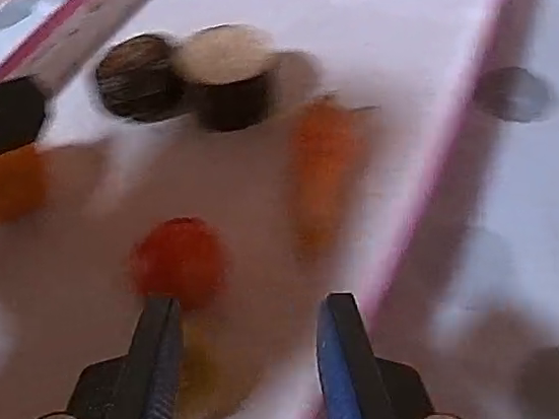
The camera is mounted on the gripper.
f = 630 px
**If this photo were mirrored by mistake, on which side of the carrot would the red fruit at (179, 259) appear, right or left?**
right

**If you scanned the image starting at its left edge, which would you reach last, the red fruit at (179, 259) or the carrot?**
the carrot

